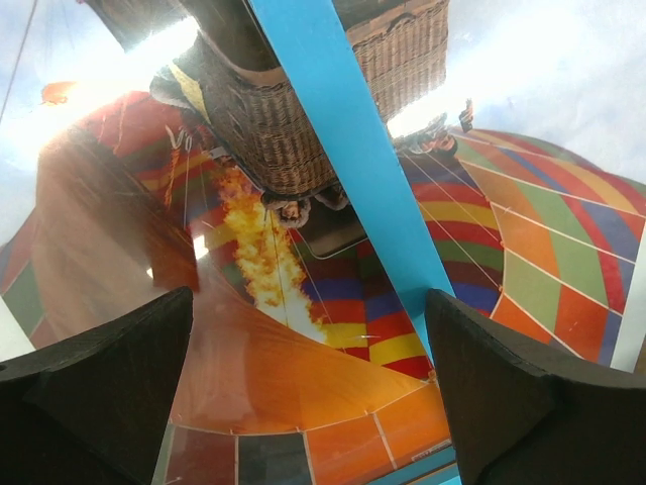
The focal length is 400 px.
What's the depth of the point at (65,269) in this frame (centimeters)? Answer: About 14.9 cm.
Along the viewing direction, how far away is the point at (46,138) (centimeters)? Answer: The camera is 12.9 cm from the point at (46,138).
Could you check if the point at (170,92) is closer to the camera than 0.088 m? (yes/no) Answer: No
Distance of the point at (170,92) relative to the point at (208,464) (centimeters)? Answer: About 17.8 cm.
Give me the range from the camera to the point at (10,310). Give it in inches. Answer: Maybe 6.1 in.
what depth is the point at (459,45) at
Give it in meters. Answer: Around 0.132 m.
